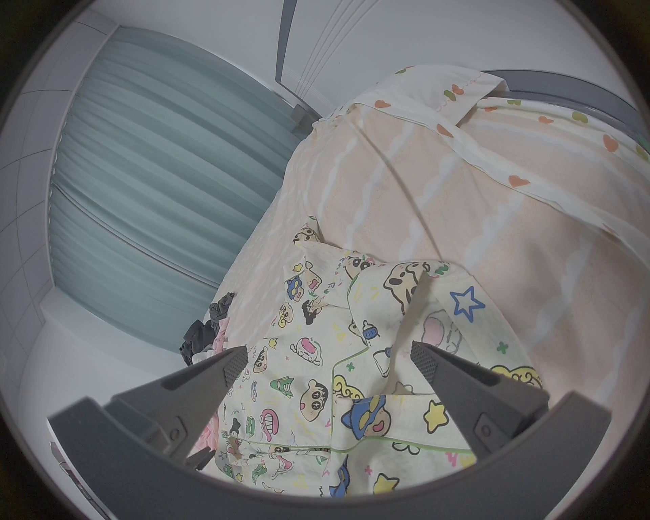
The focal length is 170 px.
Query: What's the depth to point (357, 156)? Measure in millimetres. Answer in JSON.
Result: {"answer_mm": 215}
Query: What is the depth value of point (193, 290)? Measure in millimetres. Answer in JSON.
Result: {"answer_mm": 1528}
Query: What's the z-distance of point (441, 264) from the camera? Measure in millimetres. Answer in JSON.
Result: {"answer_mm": 119}
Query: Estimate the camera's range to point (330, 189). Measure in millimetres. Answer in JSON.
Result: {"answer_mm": 251}
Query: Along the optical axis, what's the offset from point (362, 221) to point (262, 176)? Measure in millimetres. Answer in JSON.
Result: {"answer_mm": 1093}
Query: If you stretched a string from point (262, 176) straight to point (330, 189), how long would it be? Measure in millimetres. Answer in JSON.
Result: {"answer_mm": 1302}
